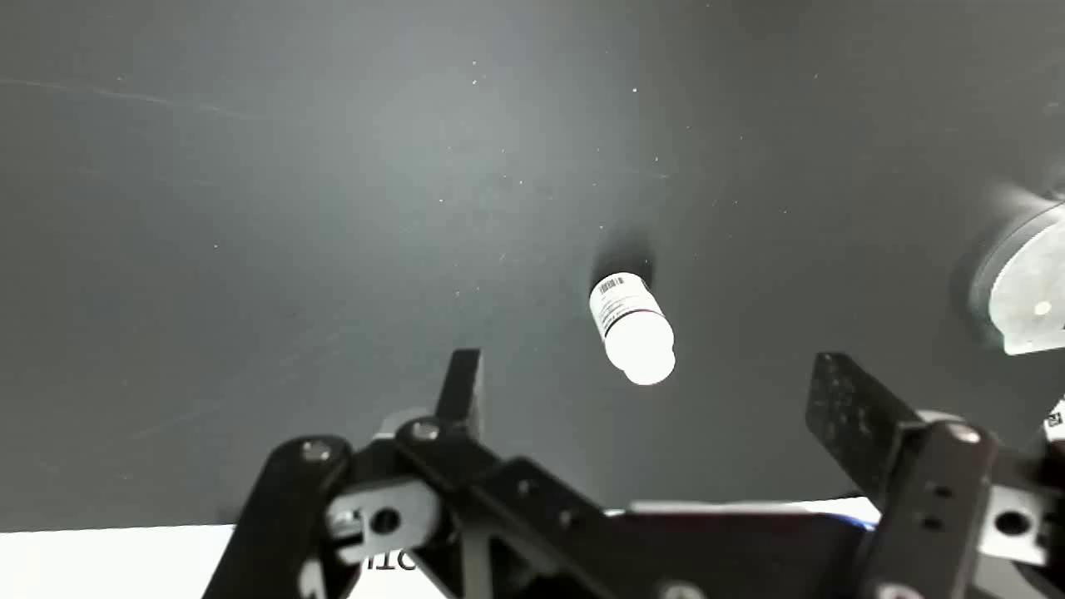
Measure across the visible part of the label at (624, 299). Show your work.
Actual size: about 5.2 cm
Endpoints: (592, 312), (648, 290)
Size in the image = sqrt((648 - 592)^2 + (312 - 290)^2) = 60 px
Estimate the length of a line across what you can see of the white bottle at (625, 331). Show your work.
Actual size: about 5.3 cm
Endpoints: (602, 340), (664, 317)
Size in the image = sqrt((664 - 602)^2 + (340 - 317)^2) = 66 px
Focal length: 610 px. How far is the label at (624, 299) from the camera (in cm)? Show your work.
Distance from the camera = focal length * actual size / size in the image = 610 * 5.2 / 60 = 52.9 cm
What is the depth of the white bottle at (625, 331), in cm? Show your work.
Distance from the camera = focal length * actual size / size in the image = 610 * 5.3 / 66 = 49.0 cm
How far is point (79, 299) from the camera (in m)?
0.497
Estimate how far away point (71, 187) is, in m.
0.449
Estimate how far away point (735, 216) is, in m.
0.539
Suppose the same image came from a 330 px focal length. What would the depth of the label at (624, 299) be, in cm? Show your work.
Distance from the camera = focal length * actual size / size in the image = 330 * 5.2 / 60 = 28.6 cm
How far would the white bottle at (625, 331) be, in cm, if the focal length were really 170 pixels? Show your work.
Distance from the camera = focal length * actual size / size in the image = 170 * 5.3 / 66 = 13.7 cm
